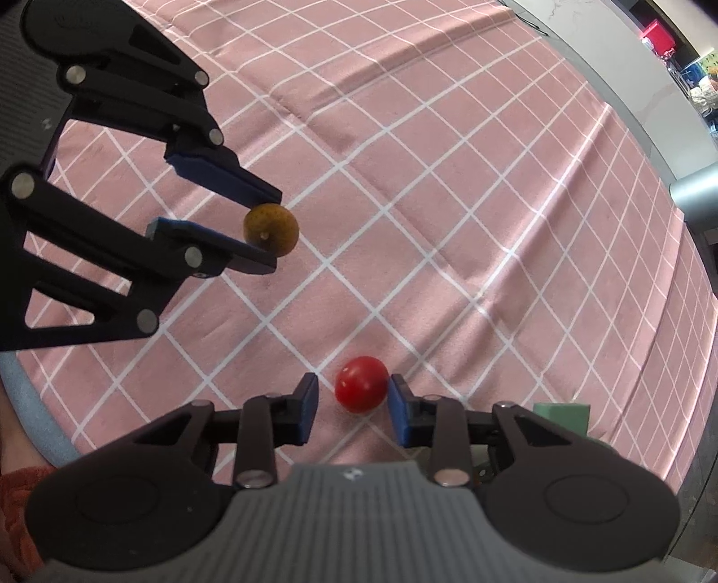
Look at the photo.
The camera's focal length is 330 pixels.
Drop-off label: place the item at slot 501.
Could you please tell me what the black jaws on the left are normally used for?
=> Gripping and holding objects
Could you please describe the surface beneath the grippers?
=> It is a pink cloth with a pattern of crossing white lines.
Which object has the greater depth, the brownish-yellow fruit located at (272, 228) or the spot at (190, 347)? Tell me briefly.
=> The spot at (190, 347), by depth.
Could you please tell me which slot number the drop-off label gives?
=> The drop-off label gives slot 501.
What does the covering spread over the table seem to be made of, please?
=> Woven fabric
